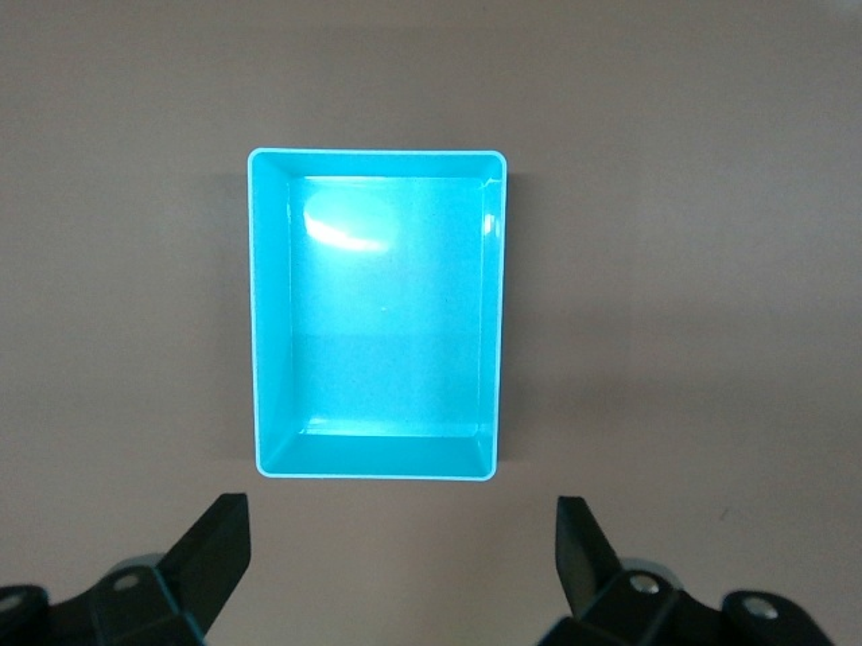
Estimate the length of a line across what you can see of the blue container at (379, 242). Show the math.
Actual size ~ 32.3 cm
Edges: (374, 477), (377, 151)
Size in pixels = sqrt((377 - 374)**2 + (477 - 151)**2) = 326 px
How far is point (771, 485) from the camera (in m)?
0.63
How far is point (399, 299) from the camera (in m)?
0.60
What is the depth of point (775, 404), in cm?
61.8
